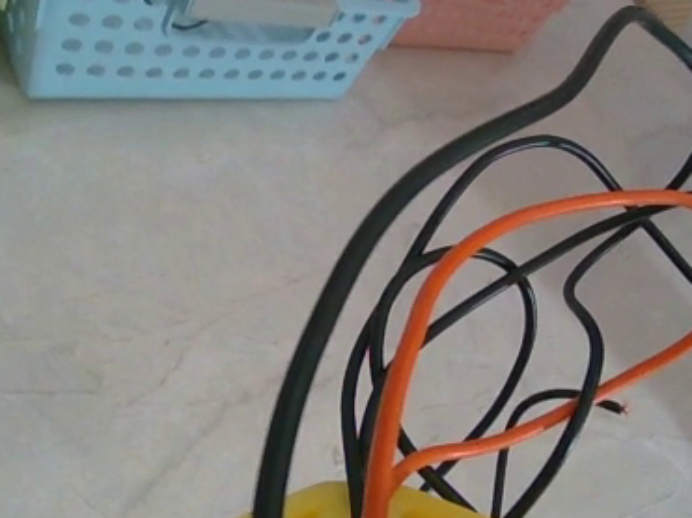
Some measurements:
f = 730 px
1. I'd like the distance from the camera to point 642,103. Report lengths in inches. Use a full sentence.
The distance from the camera to point 642,103 is 26.1 in.
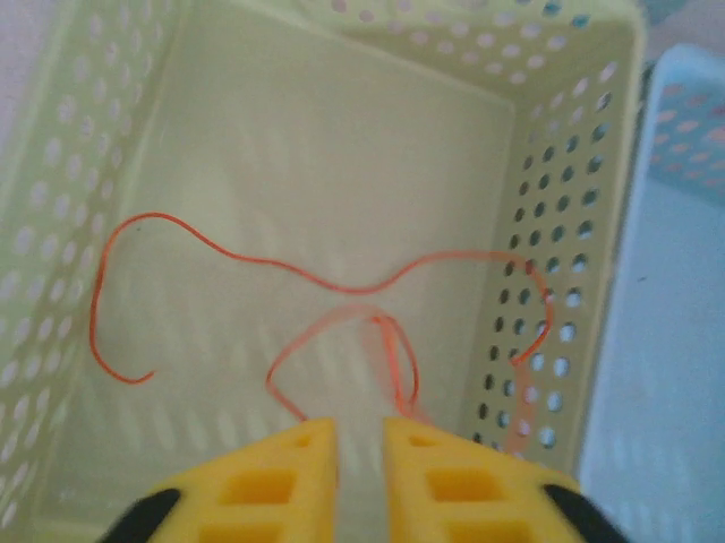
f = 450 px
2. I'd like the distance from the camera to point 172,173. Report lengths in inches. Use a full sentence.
The distance from the camera to point 172,173 is 8.3 in.
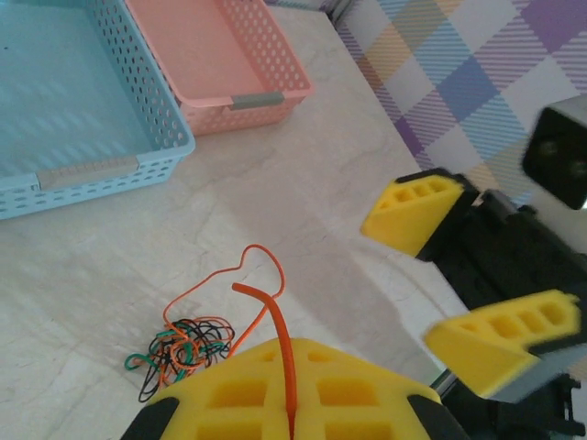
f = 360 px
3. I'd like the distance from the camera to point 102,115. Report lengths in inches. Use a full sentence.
The distance from the camera to point 102,115 is 16.5 in.
